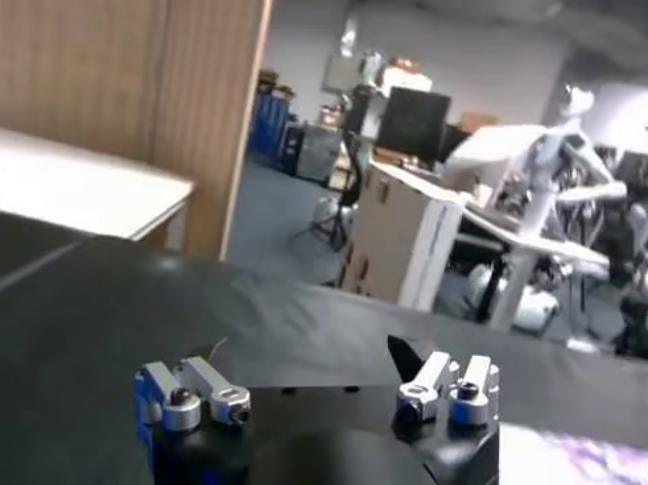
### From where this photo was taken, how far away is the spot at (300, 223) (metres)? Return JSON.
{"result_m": 4.08}

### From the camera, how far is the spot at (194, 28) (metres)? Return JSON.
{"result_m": 1.17}

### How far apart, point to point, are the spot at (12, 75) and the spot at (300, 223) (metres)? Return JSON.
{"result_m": 2.95}

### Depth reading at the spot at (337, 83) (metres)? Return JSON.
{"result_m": 7.14}

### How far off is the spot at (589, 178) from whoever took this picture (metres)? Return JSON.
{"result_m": 2.86}

